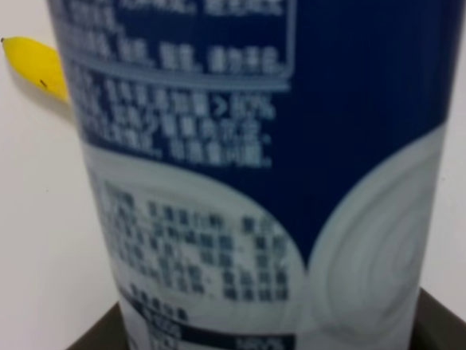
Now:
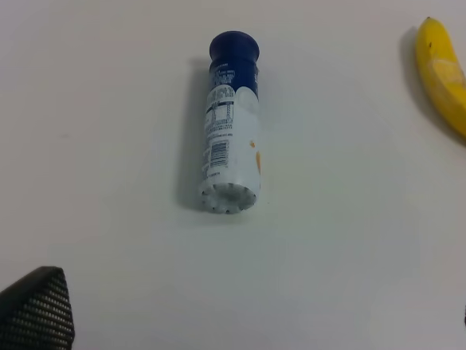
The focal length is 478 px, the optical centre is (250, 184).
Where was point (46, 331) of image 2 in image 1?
on the gripper
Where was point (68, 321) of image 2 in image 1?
on the gripper
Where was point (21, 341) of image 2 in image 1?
on the gripper
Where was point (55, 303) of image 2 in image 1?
on the gripper
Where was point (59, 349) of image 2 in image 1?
on the gripper
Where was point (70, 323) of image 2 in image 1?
on the gripper
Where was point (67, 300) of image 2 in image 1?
on the gripper
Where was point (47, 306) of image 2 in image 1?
on the gripper
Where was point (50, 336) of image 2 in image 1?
on the gripper
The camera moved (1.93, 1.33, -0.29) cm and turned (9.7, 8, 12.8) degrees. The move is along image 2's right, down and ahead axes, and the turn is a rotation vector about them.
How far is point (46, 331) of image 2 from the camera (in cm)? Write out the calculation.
Match in image 1: it moves with the camera, so can't triangulate
Estimated depth ~ 10.6 cm
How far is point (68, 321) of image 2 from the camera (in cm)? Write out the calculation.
Match in image 1: it moves with the camera, so can't triangulate
Estimated depth ~ 11.9 cm
